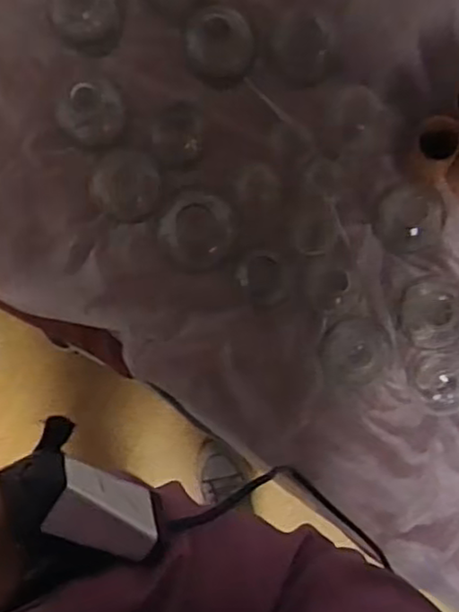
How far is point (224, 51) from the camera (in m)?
0.647
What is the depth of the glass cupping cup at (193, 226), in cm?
66.4
